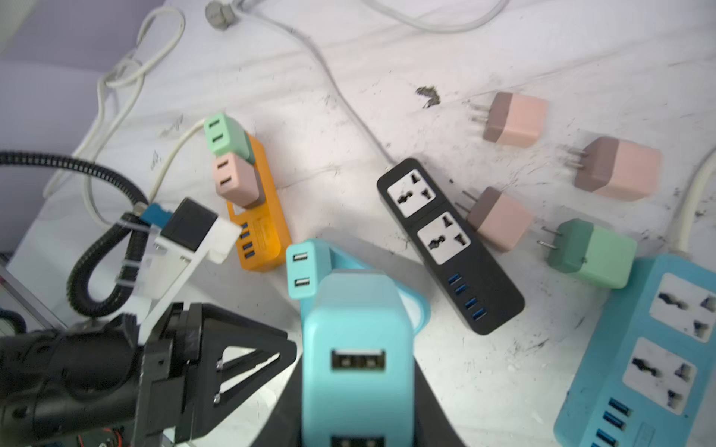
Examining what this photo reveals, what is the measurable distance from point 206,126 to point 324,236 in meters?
0.163

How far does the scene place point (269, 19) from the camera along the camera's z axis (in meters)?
0.390

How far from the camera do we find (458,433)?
21.6cm

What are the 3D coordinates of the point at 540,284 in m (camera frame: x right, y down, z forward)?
(0.170, 0.058, 0.229)

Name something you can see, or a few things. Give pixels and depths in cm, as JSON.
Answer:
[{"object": "blue strip", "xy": [615, 340], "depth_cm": 18.8}, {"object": "orange strip", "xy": [271, 216], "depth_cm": 27.2}, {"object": "black strip", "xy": [453, 248], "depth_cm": 22.3}, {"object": "teal plug", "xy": [356, 332], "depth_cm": 5.7}, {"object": "loose green plug", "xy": [593, 255], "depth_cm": 20.2}]

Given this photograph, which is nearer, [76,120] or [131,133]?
[131,133]

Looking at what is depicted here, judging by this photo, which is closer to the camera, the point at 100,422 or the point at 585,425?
the point at 100,422

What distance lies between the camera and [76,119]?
1.471ft

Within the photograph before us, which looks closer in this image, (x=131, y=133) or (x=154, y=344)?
(x=154, y=344)

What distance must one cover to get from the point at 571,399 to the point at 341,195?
26.3cm

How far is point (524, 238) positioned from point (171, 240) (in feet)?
0.971

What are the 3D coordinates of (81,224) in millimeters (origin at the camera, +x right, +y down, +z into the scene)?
(-409, 12, 378)

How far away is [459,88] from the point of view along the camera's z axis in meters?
0.292

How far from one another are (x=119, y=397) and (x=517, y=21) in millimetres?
480

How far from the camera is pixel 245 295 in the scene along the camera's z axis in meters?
0.290

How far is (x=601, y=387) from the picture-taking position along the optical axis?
0.591 ft

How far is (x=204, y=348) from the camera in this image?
16.9 centimetres

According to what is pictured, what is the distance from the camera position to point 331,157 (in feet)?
1.010
